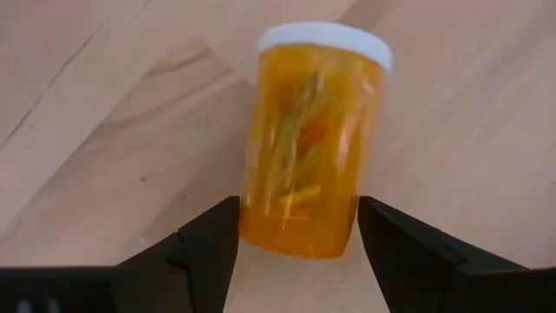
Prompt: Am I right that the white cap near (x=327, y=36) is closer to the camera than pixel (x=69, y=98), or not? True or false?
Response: true

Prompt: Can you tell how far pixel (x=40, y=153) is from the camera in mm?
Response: 122

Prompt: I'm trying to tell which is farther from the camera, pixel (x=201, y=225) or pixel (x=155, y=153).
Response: pixel (x=155, y=153)

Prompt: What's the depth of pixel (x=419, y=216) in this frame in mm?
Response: 119

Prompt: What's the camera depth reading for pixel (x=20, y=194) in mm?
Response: 121

